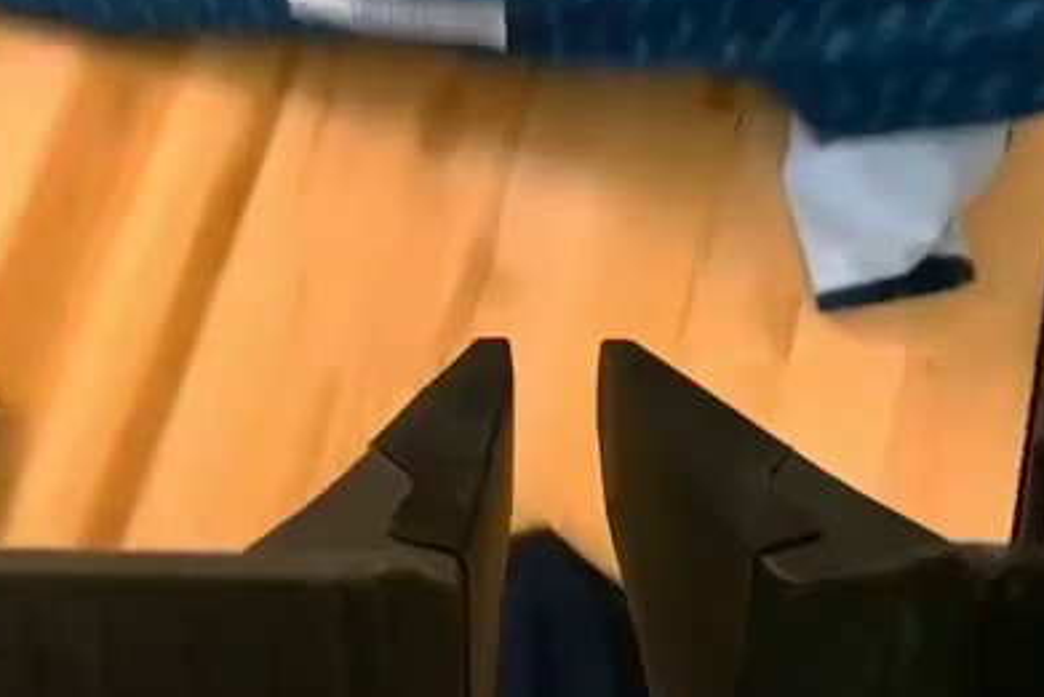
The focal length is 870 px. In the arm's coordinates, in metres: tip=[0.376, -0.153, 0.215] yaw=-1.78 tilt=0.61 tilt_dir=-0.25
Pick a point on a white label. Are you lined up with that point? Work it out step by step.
White label: at (356, 4)
Spot straight below the gripper: (499, 438)
Gap right in the image ~ -0.056 m
Gap up in the image ~ 0.163 m
Image right, in the arm's axes = (cos(yaw), sin(yaw)) = (cos(-1.78), sin(-1.78)) = (-0.208, -0.978)
Image up, in the arm's axes = (-sin(yaw), cos(yaw)) = (0.978, -0.208)
Move = gap right * image right + gap up * image up = -0.056 * (-0.208, -0.978) + 0.163 * (0.978, -0.208) = (0.171, 0.021) m
Goal = tip + move = (0.376, -0.153) + (0.171, 0.021) = (0.547, -0.132) m
Distance to move = sqrt(0.171**2 + 0.021**2) = 0.172 m
Lined up (within 0.02 m)? 0.172 >= 0.02, so no
